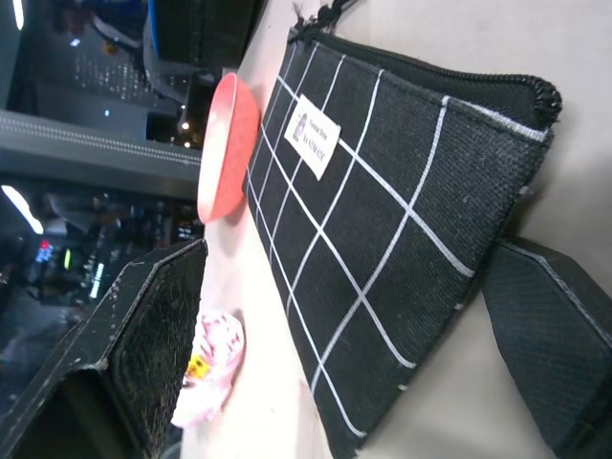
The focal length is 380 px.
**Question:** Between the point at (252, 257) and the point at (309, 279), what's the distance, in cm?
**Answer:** 15.7 cm or so.

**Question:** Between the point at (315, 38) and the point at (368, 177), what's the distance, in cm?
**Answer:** 11.3 cm or so.

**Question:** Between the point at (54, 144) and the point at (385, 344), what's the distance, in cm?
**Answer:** 82.8 cm or so.

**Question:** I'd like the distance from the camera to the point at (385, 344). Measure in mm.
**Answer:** Roughly 115 mm.

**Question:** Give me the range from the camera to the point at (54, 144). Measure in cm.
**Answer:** Roughly 73.0 cm from the viewpoint.

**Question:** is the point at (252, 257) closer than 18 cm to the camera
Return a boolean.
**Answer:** False

